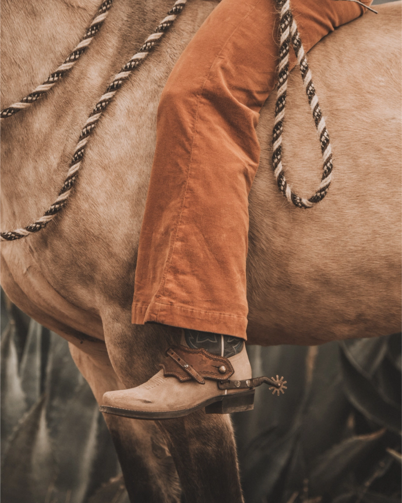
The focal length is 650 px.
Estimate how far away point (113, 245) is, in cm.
134.1
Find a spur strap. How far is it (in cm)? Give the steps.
Pixel: (196, 364)
Edges: (163, 360), (233, 370)
Apparent span = √((233 − 163)² + (370 − 360)²) = 71 px
Actual span ≈ 13.6 cm
Distance = focal length × actual span / apparent span = 650 × 13.6 / 71 = 124.5 cm
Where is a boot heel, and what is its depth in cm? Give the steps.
Pixel: (232, 403)
Edges: (205, 410), (253, 398)
Apparent span = √((253 − 205)² + (410 − 398)²) = 49 px
Actual span ≈ 9.7 cm
Distance = focal length × actual span / apparent span = 650 × 9.7 / 49 = 128.7 cm
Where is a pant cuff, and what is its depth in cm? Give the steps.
Pixel: (190, 318)
Edges: (132, 310), (245, 327)
Apparent span = √((245 − 132)² + (327 − 310)²) = 114 px
Actual span ≈ 21.3 cm
Distance = focal length × actual span / apparent span = 650 × 21.3 / 114 = 121.4 cm
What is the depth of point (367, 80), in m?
1.37
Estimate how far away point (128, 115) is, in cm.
137.6
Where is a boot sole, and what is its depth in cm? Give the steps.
Pixel: (208, 404)
Edges: (101, 411), (253, 401)
Apparent span = √((253 − 101)² + (411 − 401)²) = 152 px
Actual span ≈ 29.4 cm
Distance = focal length × actual span / apparent span = 650 × 29.4 / 152 = 125.7 cm
